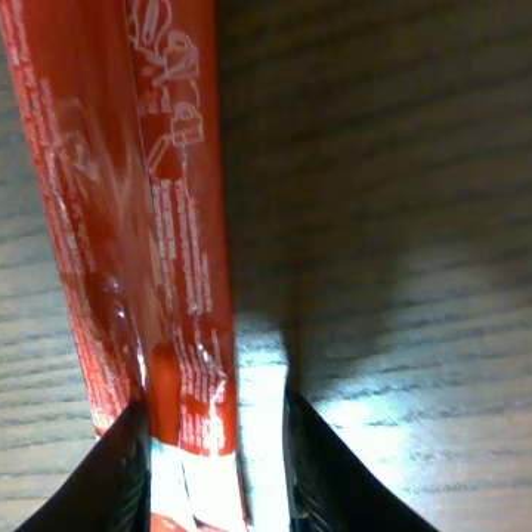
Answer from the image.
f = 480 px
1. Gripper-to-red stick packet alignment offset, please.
Left: 0.5 inches and up: 2.7 inches
